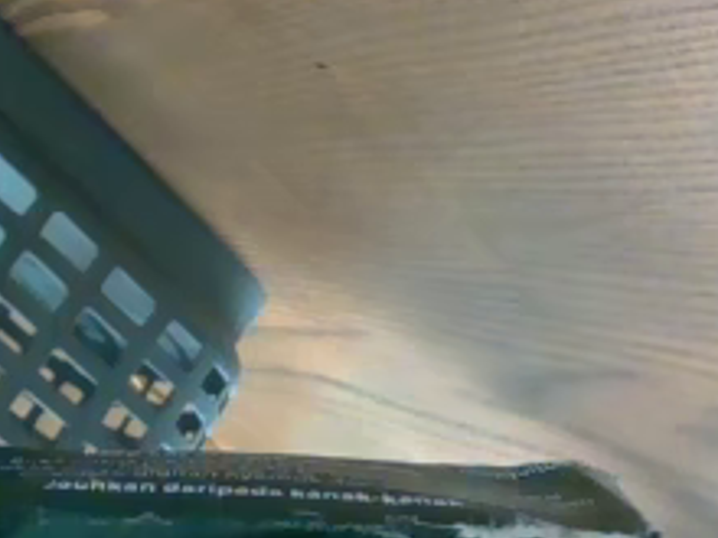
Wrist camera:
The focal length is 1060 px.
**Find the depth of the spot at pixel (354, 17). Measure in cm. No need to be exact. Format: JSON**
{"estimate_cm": 30}

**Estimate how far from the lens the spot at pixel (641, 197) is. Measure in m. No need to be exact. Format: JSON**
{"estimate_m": 0.29}

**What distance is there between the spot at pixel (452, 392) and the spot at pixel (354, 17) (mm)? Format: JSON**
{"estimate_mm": 228}

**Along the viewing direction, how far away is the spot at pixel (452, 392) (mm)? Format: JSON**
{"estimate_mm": 483}

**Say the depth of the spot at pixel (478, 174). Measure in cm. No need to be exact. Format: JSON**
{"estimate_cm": 32}

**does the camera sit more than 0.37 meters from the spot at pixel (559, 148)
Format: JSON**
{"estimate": false}

